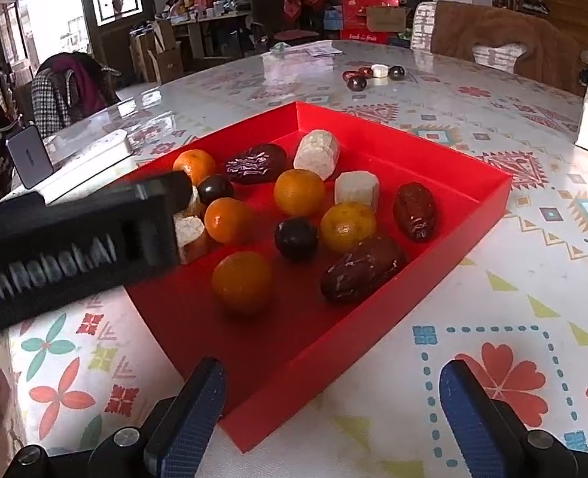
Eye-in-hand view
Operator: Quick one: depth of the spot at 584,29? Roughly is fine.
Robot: I'd say 2.23 m.
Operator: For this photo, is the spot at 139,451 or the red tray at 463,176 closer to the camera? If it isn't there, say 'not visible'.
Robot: Going with the spot at 139,451.
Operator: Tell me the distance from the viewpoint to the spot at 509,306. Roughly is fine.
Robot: 0.18 m or so.
